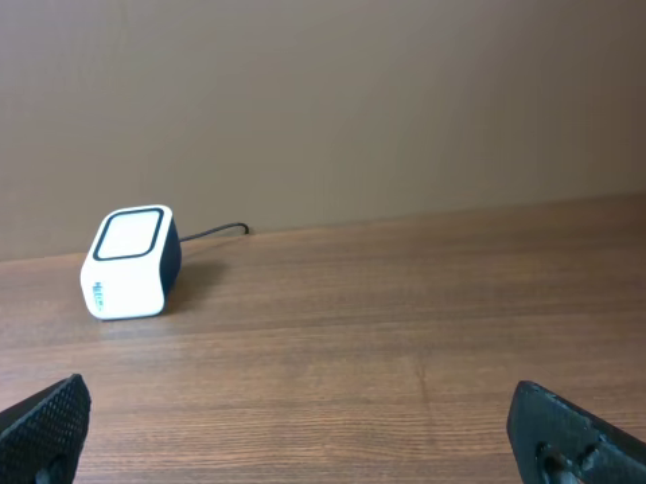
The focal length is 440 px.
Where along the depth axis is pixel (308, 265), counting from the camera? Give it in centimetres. 52.9
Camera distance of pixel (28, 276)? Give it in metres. 0.589
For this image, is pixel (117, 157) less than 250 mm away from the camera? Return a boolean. False
